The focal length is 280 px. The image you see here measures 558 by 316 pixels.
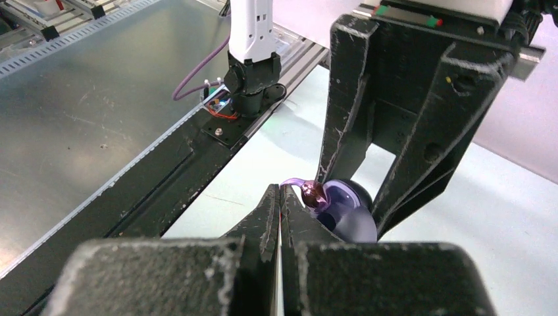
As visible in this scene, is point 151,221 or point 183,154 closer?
point 151,221

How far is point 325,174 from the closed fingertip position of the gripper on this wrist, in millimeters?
32

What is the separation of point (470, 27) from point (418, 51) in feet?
0.066

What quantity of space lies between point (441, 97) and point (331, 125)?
58 mm

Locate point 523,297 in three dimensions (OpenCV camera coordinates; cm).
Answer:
(38.9, 22.1, 45.0)

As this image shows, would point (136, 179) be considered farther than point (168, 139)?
No

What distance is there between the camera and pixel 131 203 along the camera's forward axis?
441mm

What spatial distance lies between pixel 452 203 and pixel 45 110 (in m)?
0.780

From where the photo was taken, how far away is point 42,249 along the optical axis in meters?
0.388

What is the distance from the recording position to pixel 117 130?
516 millimetres

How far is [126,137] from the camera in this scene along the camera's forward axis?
1.669ft

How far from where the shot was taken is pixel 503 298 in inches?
17.51

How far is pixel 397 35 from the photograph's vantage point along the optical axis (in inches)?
4.95

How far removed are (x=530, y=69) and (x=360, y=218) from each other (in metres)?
0.092

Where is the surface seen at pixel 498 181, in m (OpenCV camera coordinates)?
(0.449, 0.046, 0.579)

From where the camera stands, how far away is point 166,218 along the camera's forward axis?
0.439 metres

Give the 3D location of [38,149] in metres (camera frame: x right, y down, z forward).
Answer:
(-0.410, -0.017, 0.472)

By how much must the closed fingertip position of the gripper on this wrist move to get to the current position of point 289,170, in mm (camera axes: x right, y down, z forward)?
(16, 3, 374)

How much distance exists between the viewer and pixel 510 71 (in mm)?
101

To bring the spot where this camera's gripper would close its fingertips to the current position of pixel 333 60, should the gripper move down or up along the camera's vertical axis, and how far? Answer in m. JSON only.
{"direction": "up", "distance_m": 0.066}

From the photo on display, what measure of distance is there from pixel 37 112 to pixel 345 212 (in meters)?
0.614

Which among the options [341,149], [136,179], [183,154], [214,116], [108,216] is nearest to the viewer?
[341,149]

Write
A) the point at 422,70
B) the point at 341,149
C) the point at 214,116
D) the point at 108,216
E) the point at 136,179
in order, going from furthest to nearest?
the point at 214,116 → the point at 136,179 → the point at 108,216 → the point at 341,149 → the point at 422,70

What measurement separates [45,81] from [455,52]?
0.706m

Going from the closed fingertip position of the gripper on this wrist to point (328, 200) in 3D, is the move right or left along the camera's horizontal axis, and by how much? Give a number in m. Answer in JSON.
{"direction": "right", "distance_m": 0.025}

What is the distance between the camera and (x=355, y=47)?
0.130 metres
